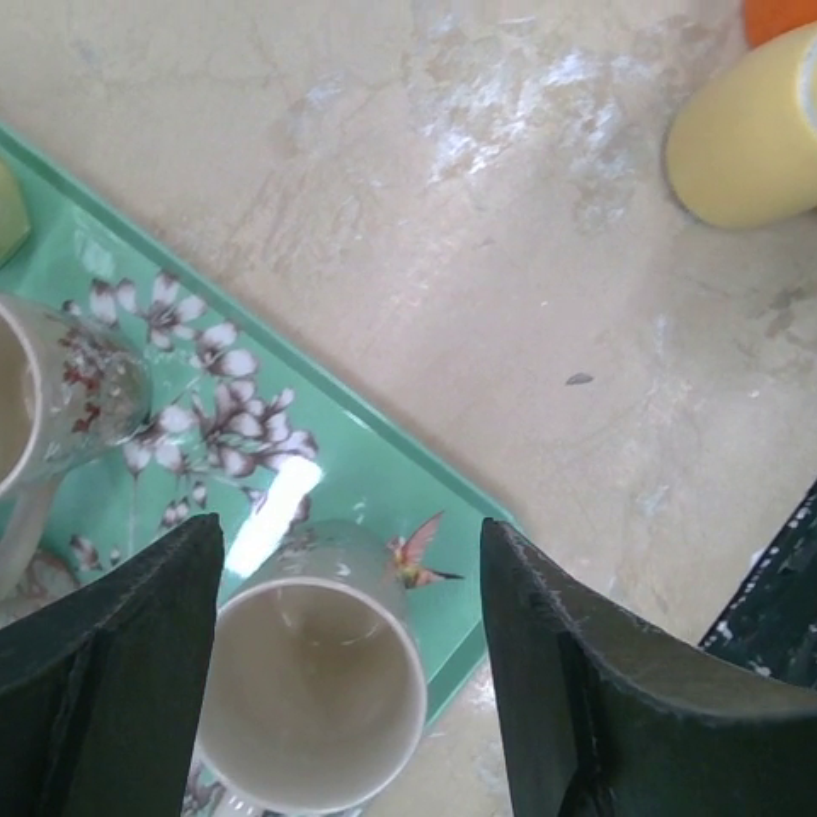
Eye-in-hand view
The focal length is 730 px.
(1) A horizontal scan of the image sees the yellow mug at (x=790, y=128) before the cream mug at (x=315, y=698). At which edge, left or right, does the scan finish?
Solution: left
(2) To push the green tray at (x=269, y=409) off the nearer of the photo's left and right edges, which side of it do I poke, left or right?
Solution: right
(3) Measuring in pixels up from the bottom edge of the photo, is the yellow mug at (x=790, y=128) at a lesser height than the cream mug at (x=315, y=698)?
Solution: no
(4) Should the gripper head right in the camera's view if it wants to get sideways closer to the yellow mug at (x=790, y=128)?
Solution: yes
